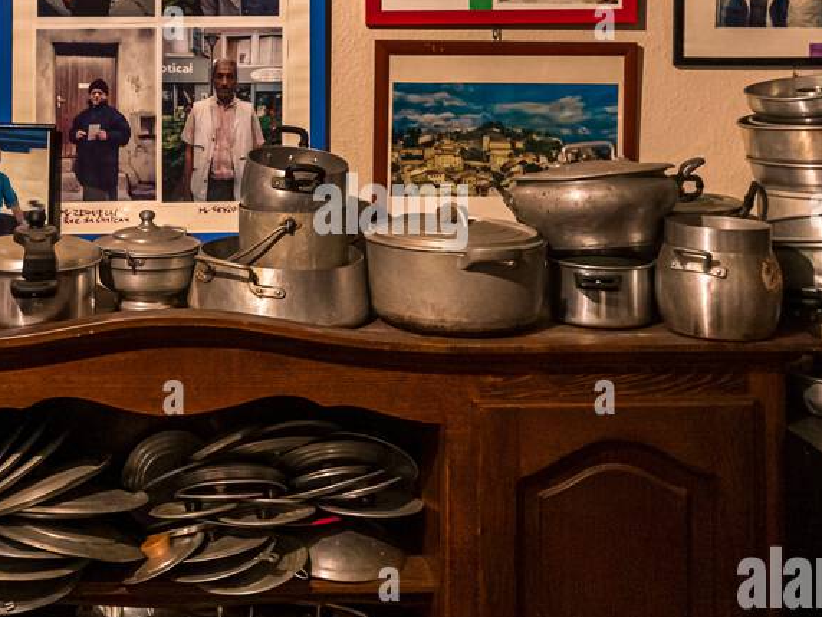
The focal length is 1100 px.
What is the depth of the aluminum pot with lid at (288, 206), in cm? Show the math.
Edge pixels: (294, 127), (294, 270)
True span ≈ 23.8 cm
Span in the image = 270 − 127 = 143 px
Depth = focal length × true span ÷ span in the image = 1100 × 23.8 ÷ 143 = 183.1 cm
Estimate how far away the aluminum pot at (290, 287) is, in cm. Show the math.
Edge pixels: (191, 279), (369, 293)
True span ≈ 29.2 cm
Span in the image = √((369 − 191)² + (293 − 279)²) = 179 px
Depth = focal length × true span ÷ span in the image = 1100 × 29.2 ÷ 179 = 179.4 cm
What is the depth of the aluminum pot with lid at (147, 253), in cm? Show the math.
Edge pixels: (94, 243), (201, 243)
True span ≈ 17.9 cm
Span in the image = 201 − 94 = 107 px
Depth = focal length × true span ÷ span in the image = 1100 × 17.9 ÷ 107 = 184.0 cm
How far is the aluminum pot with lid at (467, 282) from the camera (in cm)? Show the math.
Edge pixels: (367, 275), (549, 275)
True span ≈ 29.0 cm
Span in the image = 549 − 367 = 182 px
Depth = focal length × true span ÷ span in the image = 1100 × 29.0 ÷ 182 = 175.3 cm
